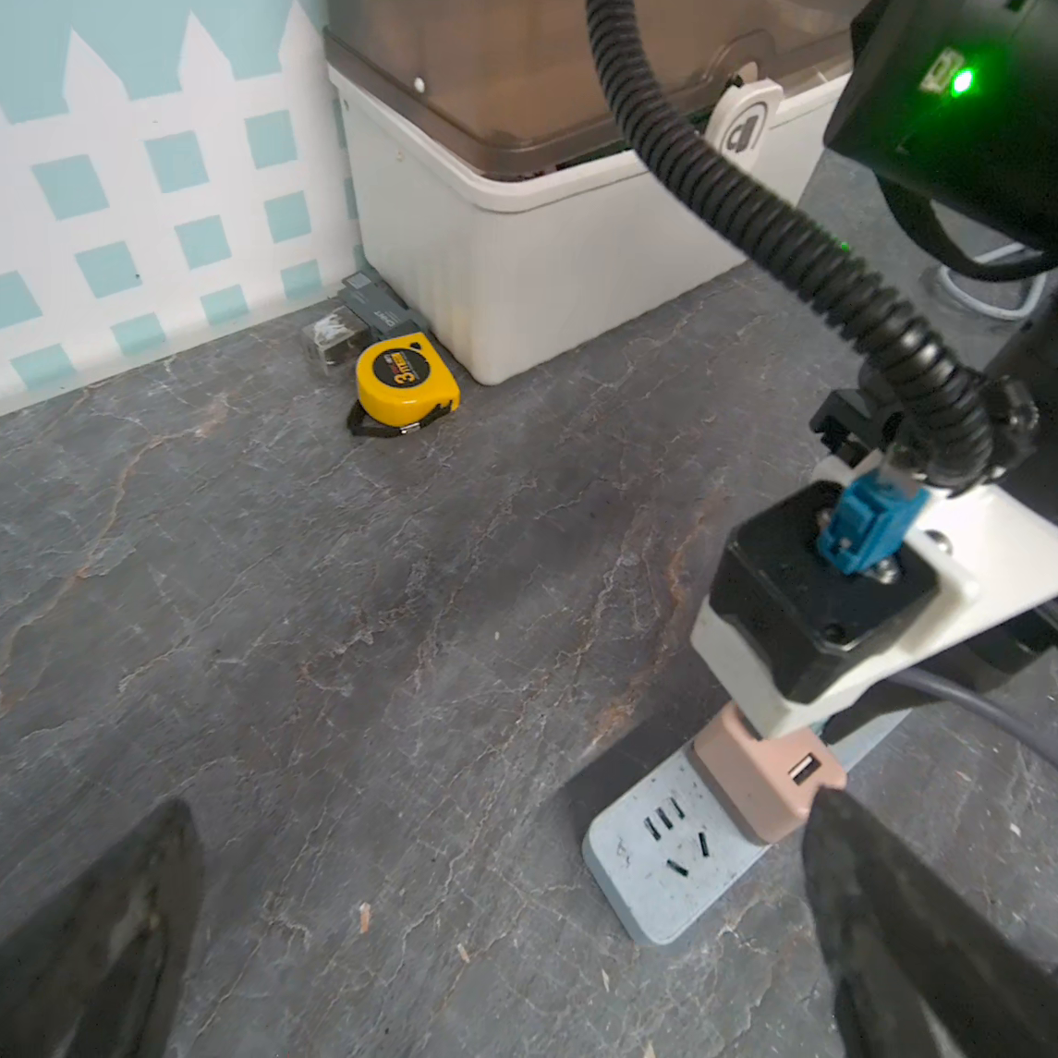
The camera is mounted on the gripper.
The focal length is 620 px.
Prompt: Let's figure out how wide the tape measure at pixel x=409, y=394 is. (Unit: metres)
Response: That'd be about 0.057 m.

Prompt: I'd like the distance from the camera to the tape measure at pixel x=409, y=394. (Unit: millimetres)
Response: The depth is 363 mm.

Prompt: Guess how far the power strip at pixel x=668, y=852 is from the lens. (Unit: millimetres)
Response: Looks like 234 mm.

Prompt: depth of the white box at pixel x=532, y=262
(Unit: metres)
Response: About 0.335 m from the camera.

